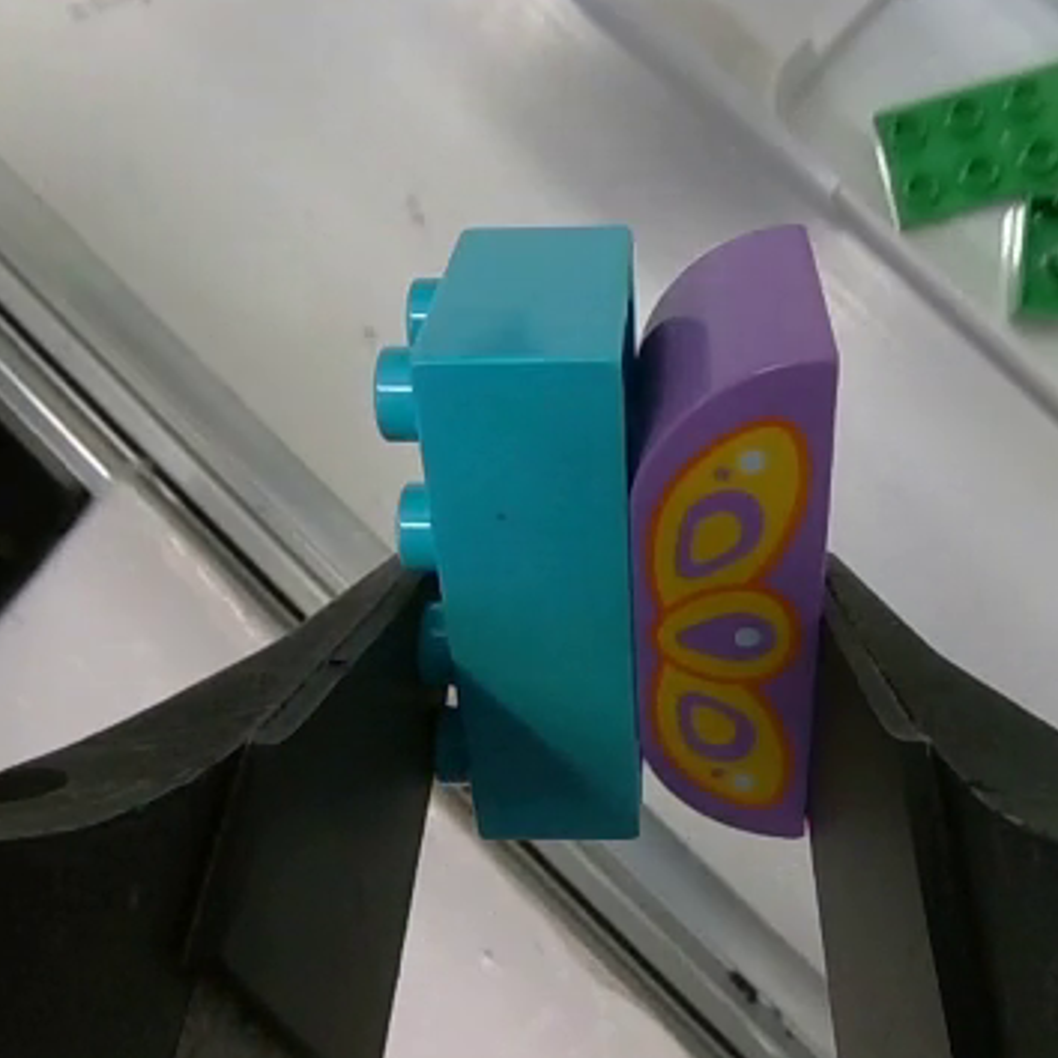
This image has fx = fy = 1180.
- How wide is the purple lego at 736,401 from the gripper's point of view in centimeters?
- 1.8 centimetres
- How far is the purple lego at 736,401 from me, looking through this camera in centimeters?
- 10.4 centimetres
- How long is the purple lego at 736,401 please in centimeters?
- 6.4 centimetres
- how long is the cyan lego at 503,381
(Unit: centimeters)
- 6.8 centimetres
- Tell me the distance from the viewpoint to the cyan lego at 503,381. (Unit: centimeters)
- 10.4 centimetres
